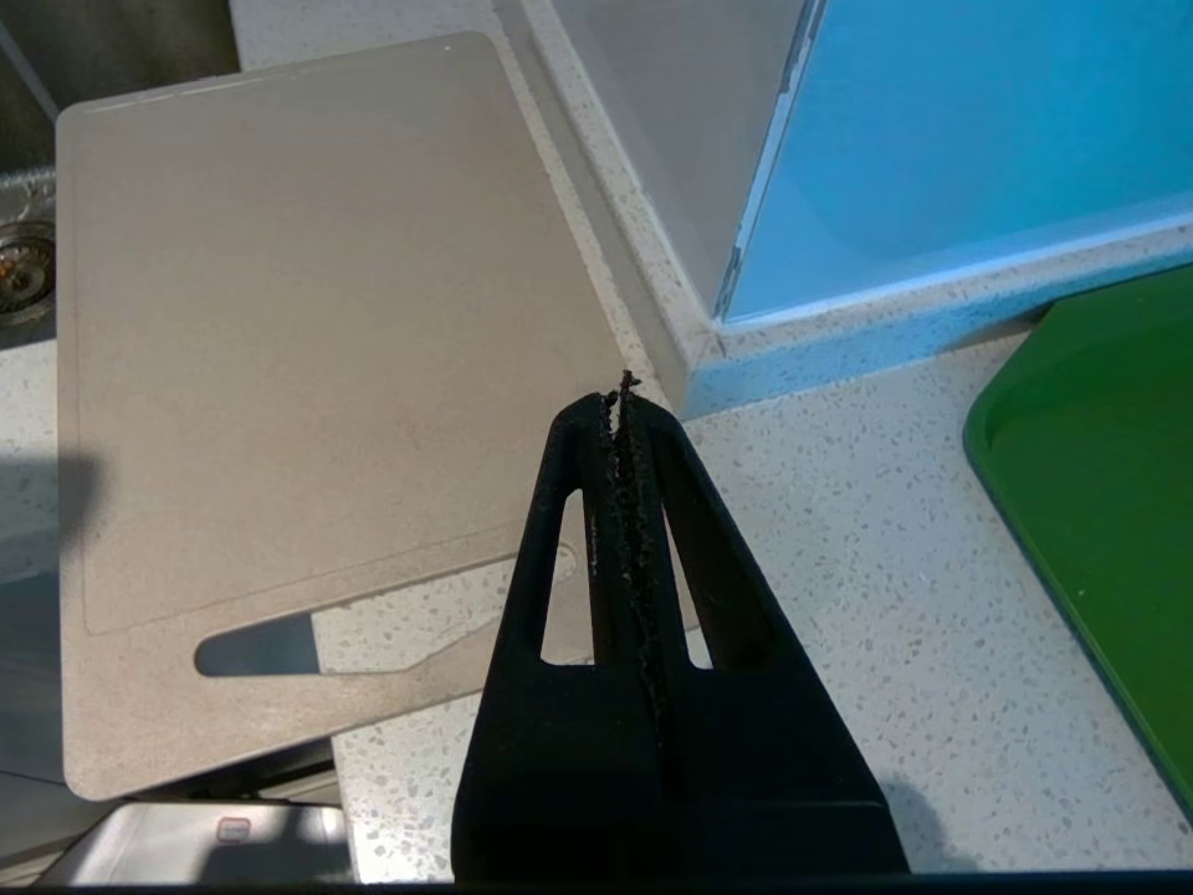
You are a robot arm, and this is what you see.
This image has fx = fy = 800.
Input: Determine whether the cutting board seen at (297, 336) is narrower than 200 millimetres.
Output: no
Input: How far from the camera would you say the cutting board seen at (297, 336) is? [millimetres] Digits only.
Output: 371
